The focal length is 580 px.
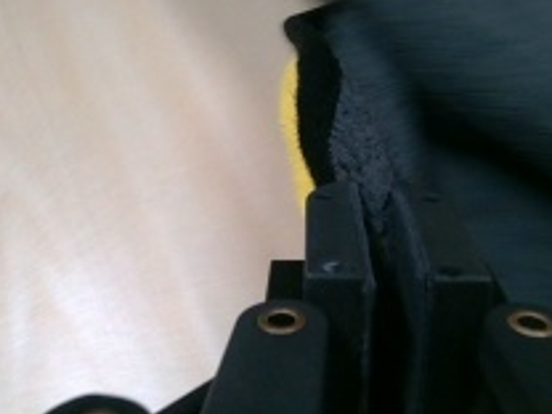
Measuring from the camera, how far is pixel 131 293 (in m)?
0.171

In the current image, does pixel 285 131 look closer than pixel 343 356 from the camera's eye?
No

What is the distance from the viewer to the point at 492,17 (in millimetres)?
209

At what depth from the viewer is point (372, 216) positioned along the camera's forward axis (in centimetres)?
11.5

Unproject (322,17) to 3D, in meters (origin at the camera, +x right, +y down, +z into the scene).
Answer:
(0.017, -0.070, 0.211)

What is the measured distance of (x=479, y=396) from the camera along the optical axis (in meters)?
0.073

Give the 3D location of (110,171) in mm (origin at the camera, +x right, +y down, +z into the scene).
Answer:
(-55, -12, 196)

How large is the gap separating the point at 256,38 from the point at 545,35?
10.9 centimetres

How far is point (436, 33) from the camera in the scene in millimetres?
203

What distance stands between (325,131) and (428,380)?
89 millimetres

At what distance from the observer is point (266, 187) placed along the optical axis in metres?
0.186

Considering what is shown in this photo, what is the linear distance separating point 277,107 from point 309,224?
12.2cm

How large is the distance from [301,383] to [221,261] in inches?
4.54

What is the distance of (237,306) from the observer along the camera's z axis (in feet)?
0.543

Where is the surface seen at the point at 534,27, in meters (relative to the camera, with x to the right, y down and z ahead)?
(0.097, -0.067, 0.207)

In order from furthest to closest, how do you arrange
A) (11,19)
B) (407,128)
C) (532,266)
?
1. (11,19)
2. (407,128)
3. (532,266)

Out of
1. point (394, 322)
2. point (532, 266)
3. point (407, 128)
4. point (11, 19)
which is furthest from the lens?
point (11, 19)

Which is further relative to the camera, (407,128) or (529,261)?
(407,128)

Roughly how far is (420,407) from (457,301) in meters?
0.016

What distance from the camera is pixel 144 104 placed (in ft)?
0.689

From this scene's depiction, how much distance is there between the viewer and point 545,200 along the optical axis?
173 mm

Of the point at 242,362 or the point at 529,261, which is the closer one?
the point at 242,362

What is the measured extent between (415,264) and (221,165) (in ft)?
0.398
